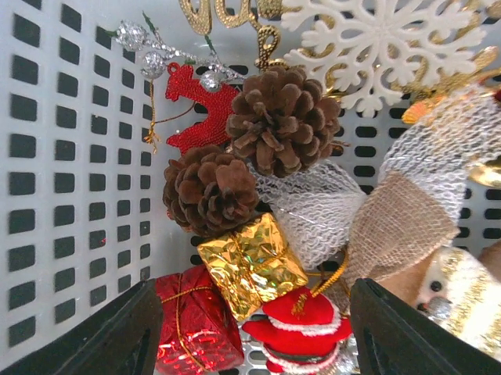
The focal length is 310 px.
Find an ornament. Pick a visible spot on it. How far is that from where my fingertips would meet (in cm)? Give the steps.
Where the fingertips would meet: at (256, 294), depth ≈ 9.6 cm
Ornament: at (378, 56), depth ≈ 12.3 cm
Forward = object depth - fingertip depth = 12.3 - 9.6 = 2.7 cm
Right of the fingertips ≈ 5.0 cm
Down from the fingertips ≈ -8.7 cm
Total distance = √(forward² + right² + down²) = √(2.7² + 5.0² + (-8.7)²) = 10.4 cm
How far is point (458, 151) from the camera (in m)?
0.129
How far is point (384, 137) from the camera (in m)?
0.147
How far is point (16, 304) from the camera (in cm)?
8.3
